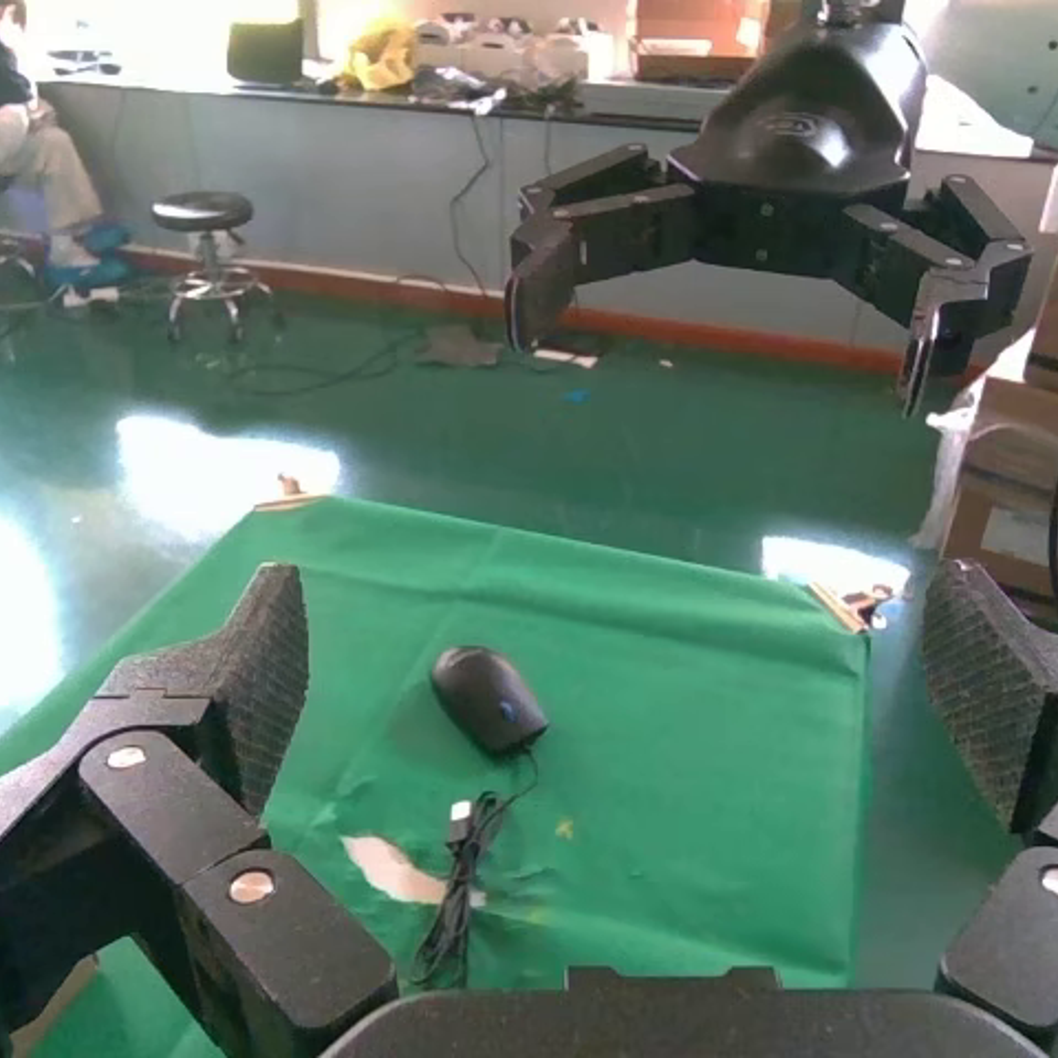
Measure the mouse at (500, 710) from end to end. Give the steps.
Real size ~ 9.3 cm
Endpoints: (442, 652), (532, 743)
Size in the image = sqrt((532 - 442)**2 + (743 - 652)**2) = 128 px
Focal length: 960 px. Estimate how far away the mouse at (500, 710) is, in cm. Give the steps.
Distance from the camera = focal length * real size / size in the image = 960 * 9.3 / 128 = 69.8 cm
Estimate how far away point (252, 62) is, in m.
2.948
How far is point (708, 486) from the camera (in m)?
2.267
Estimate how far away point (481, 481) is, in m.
2.249
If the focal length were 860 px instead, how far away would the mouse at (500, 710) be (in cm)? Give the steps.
Distance from the camera = focal length * real size / size in the image = 860 * 9.3 / 128 = 62.5 cm
